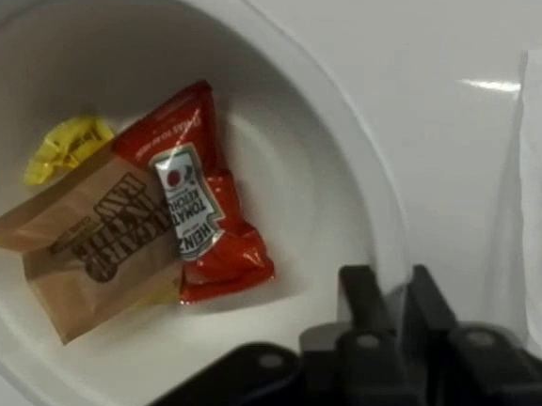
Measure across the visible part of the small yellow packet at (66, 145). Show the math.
Real size ~ 3.3 cm
Endpoints: (23, 177), (102, 120)
Size in pixels = sqrt((102 - 23)**2 + (177 - 120)**2) = 97 px
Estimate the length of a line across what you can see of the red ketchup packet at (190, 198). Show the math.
Real size ~ 6.8 cm
Endpoints: (158, 107), (224, 294)
Size in pixels = sqrt((224 - 158)**2 + (294 - 107)**2) = 198 px
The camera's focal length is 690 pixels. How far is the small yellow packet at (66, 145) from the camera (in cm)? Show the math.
Distance from the camera = focal length * real size / size in pixels = 690 * 3.3 / 97 = 23.5 cm
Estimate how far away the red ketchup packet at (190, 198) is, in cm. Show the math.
Distance from the camera = focal length * real size / size in pixels = 690 * 6.8 / 198 = 23.7 cm
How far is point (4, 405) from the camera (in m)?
0.366
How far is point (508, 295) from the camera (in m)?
0.399
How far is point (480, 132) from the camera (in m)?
0.366
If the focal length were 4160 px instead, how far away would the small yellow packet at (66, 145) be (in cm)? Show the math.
Distance from the camera = focal length * real size / size in pixels = 4160 * 3.3 / 97 = 141.5 cm
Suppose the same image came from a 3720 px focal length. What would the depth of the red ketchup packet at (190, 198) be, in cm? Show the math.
Distance from the camera = focal length * real size / size in pixels = 3720 * 6.8 / 198 = 127.8 cm
